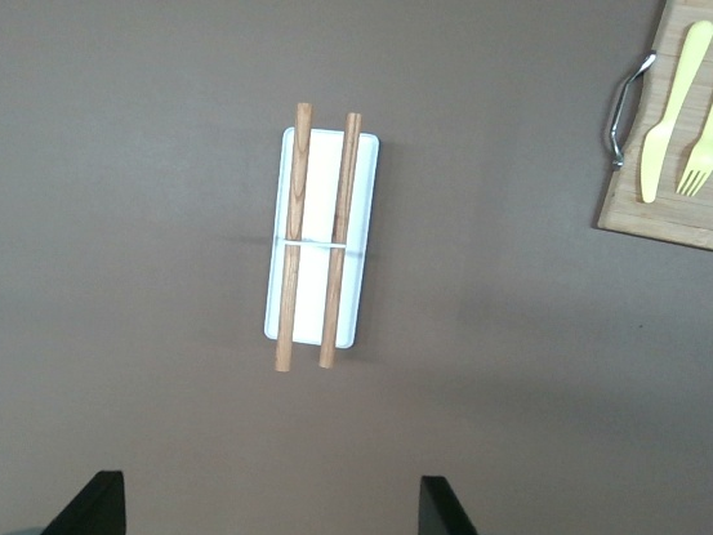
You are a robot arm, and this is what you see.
- How far left/right must the TCP travel to sit in line with the white tray at (x=328, y=142)?
- right by 1.4 inches
- How far ahead of your fingertips is the white tray at (x=328, y=142), counting only the way the gripper faces?
- approx. 15.5 inches
- which way in the cam pic up or down so the jaws face the white tray at (x=328, y=142)
- up
